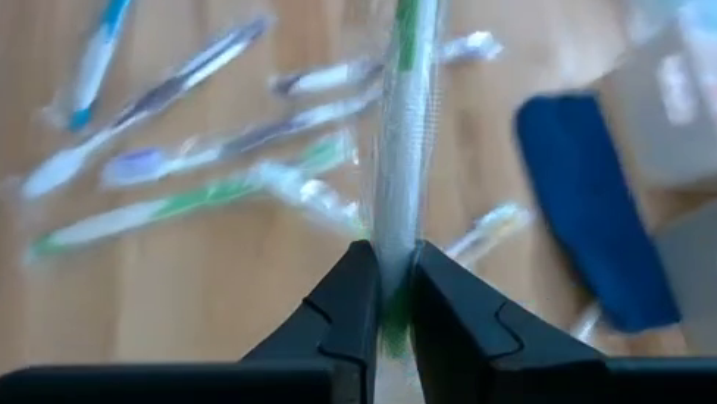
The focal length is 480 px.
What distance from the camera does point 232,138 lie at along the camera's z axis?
0.992 ft

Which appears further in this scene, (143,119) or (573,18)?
(573,18)

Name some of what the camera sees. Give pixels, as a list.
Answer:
- green wrapped toothbrush (406, 144)

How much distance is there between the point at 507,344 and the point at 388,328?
35mm

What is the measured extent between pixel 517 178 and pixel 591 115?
0.356 feet

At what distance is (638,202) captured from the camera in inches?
15.58

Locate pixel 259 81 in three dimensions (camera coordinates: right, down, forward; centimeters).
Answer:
(-6.7, -8.2, 32.2)

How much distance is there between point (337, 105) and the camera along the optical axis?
13.08 inches

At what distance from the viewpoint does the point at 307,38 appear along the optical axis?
346 mm

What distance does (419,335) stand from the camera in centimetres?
9.2

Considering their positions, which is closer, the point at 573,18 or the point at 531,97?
the point at 531,97

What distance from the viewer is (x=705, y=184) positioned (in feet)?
1.22

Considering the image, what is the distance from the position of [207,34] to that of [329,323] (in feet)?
0.99

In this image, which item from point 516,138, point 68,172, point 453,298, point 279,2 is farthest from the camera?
point 516,138

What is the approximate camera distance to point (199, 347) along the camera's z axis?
259 millimetres

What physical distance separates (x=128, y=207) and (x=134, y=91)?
7.6cm

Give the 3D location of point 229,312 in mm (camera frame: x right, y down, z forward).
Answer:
(-72, 61, 269)

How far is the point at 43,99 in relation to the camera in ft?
0.90
